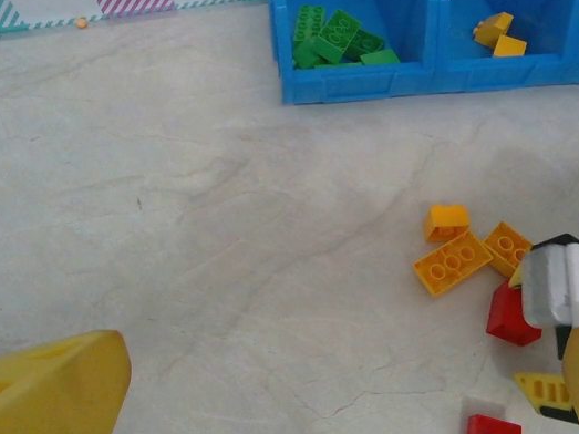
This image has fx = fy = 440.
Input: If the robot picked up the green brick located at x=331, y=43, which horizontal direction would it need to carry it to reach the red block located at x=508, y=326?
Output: right
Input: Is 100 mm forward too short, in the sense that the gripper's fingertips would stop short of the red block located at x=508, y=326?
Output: yes
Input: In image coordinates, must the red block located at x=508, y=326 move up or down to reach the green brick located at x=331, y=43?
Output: up
